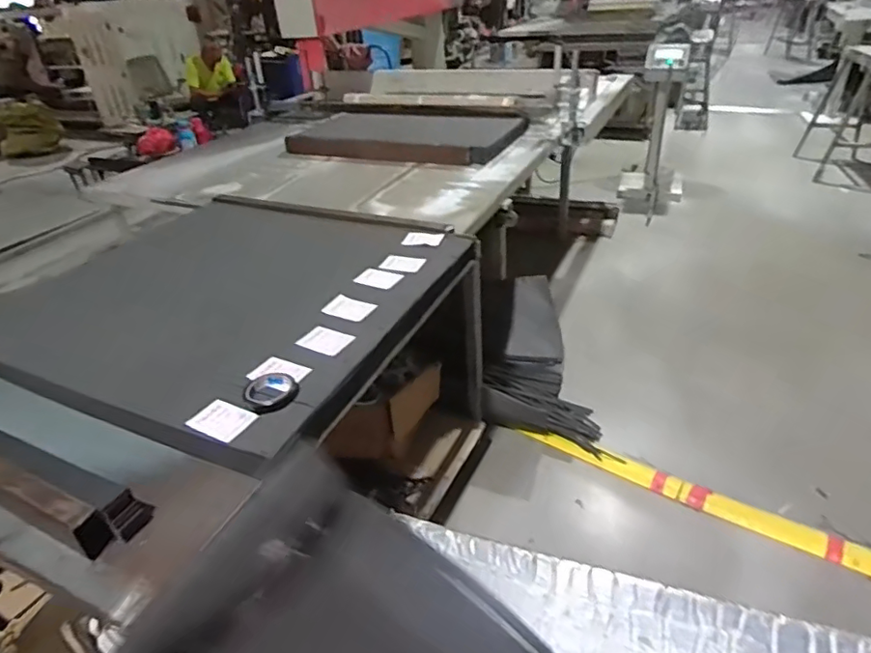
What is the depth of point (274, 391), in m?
1.03
